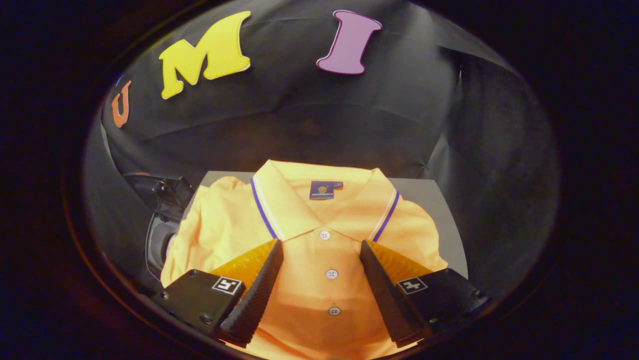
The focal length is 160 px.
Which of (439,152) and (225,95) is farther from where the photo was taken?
(439,152)

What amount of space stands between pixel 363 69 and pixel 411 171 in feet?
1.413

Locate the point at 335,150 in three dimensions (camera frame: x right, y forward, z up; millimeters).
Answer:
(45, 616, 141)

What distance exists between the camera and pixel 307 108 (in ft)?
1.509

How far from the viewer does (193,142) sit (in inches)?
18.48

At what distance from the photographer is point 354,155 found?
0.626 meters

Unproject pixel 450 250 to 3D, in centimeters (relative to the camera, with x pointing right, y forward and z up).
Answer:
(14.3, 12.2, -9.0)

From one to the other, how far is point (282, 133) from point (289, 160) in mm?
143

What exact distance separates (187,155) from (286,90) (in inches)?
21.31

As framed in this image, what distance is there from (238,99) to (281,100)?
142 mm

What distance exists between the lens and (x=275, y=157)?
617 millimetres

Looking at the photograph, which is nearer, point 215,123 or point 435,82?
point 435,82

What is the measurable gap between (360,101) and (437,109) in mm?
251

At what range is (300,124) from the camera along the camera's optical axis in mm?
509

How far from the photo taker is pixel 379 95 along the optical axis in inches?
16.13

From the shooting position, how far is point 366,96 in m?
0.429

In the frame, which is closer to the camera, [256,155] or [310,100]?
[310,100]

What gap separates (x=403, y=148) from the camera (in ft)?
1.623

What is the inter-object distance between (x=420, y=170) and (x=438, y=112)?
9.83 inches

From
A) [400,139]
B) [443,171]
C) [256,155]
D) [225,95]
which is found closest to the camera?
[225,95]

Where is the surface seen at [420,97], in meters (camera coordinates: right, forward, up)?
(0.284, 0.343, 0.283)

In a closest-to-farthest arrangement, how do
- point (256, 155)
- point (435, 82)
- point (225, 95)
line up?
1. point (435, 82)
2. point (225, 95)
3. point (256, 155)

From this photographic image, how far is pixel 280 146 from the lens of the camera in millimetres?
574
